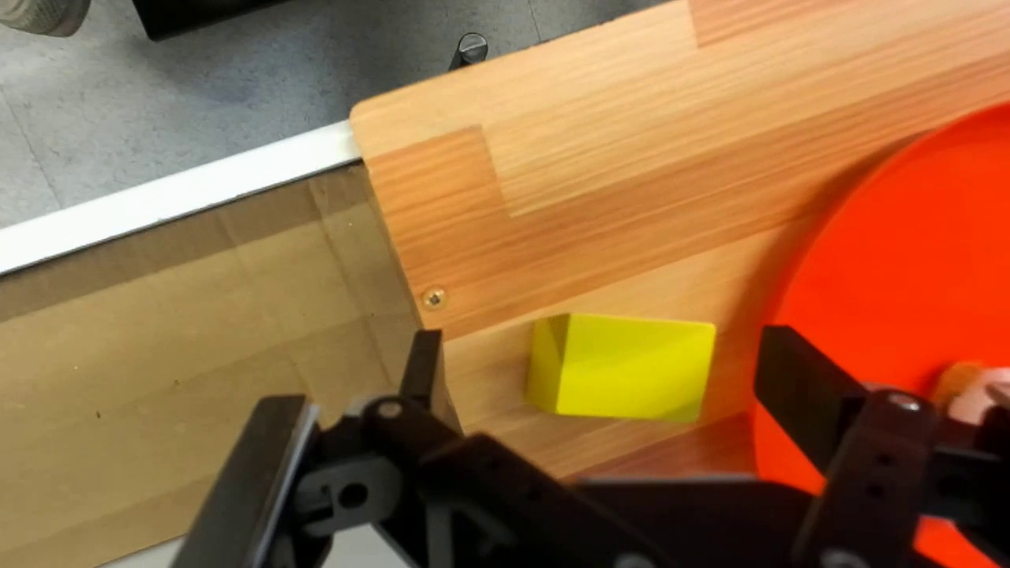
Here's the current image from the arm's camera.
The yellow block at (619, 368) is approximately 31 mm in width.
Measured along its longest side, the yellow block at (619, 368) is about 55 mm.
The camera sees the red plate at (895, 297) at a depth of 200 mm.
The real-world distance between the red plate at (895, 297) and the yellow block at (619, 368) is approximately 106 mm.
